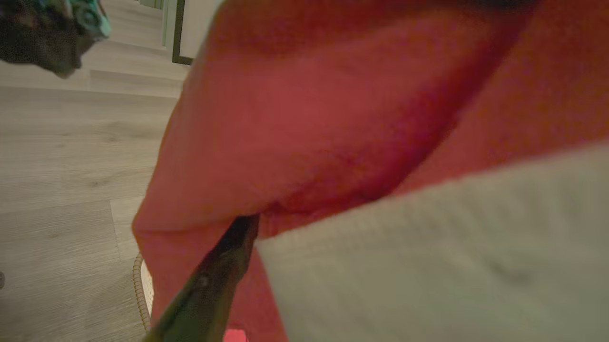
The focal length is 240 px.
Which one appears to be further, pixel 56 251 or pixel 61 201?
pixel 61 201

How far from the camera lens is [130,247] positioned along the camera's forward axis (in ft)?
1.706

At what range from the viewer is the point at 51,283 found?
0.415 m

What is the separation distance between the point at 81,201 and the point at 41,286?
205 millimetres

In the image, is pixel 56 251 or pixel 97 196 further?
pixel 97 196

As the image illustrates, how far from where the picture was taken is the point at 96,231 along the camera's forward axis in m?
0.516

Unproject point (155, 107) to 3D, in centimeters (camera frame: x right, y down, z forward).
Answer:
(-58.9, -25.4, 93.0)

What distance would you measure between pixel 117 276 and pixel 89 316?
0.260 feet

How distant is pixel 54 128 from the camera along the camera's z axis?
2.148 feet

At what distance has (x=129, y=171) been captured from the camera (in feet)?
2.184

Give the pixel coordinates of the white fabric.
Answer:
(427, 256)

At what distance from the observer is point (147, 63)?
3.767ft

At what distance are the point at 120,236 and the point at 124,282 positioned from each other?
0.365 feet

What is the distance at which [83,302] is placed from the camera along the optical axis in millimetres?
417

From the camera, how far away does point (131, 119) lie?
32.26 inches

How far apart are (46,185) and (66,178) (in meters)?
0.043

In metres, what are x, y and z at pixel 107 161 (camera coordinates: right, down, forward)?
(-0.556, -0.027, 0.658)
